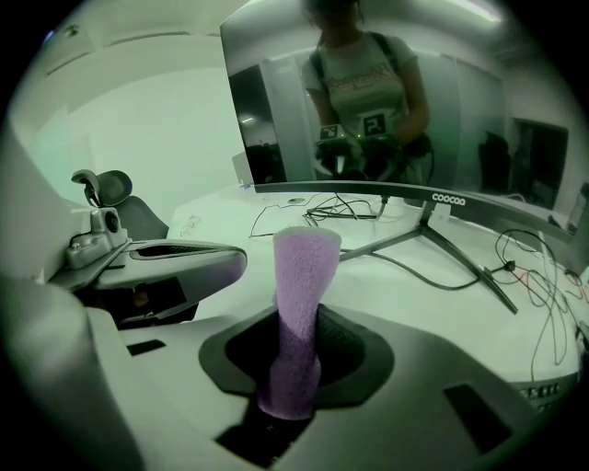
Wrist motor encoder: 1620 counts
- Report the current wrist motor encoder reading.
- 1620 counts
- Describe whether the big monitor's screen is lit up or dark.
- The monitor's screen is dark and showing reflections of the room.
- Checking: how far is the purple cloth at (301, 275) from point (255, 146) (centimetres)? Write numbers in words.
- Twenty-three centimetres.
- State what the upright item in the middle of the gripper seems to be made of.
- Soft, fuzzy fabric
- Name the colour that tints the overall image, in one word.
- Green
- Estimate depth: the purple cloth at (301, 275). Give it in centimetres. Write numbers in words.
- Nine centimetres.
